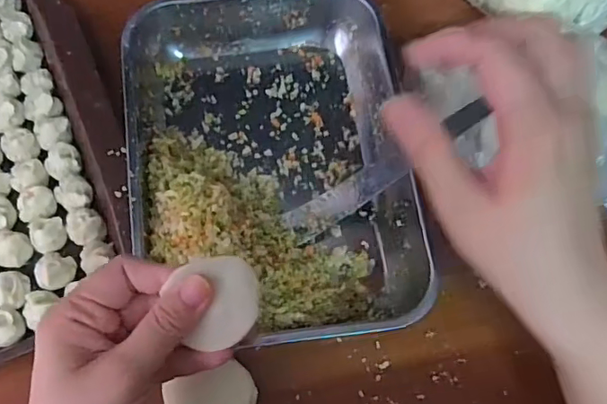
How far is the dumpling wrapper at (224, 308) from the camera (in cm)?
25.6
